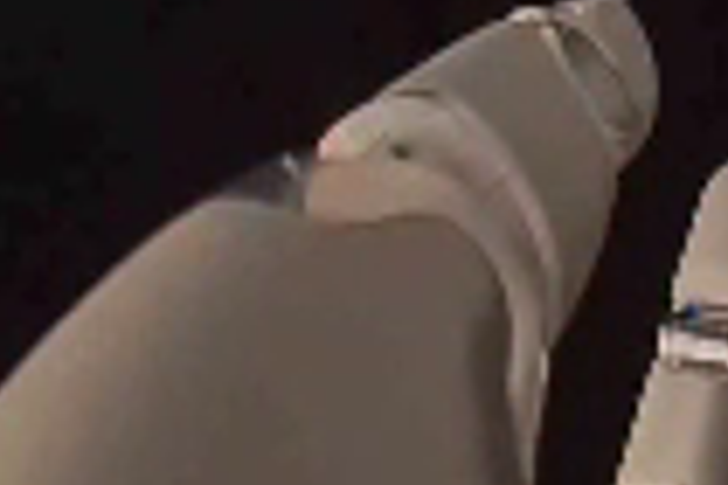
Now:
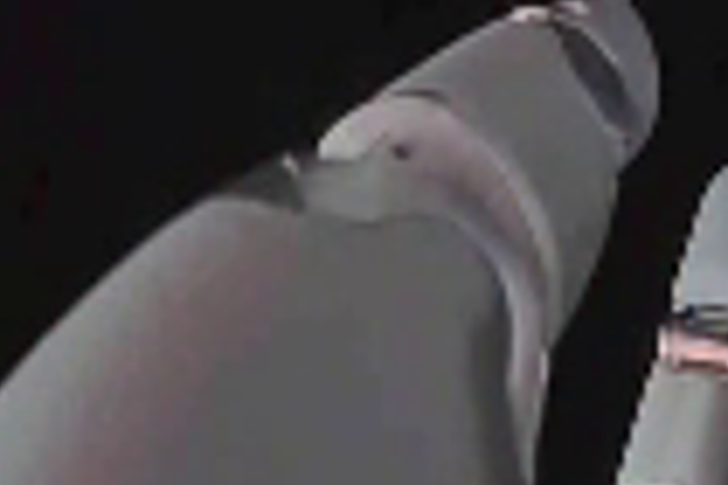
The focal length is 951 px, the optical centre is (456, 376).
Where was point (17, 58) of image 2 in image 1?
out of view
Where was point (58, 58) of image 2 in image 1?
out of view
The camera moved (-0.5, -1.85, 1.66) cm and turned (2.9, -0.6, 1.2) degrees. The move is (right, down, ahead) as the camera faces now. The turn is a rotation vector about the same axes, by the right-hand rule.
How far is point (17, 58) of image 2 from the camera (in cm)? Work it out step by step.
Same point in image 1: out of view, so can't triangulate
Depth by eye ≈ 76.3 cm
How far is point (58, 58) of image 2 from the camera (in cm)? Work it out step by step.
Same point in image 1: out of view, so can't triangulate
Depth by eye ≈ 75.2 cm
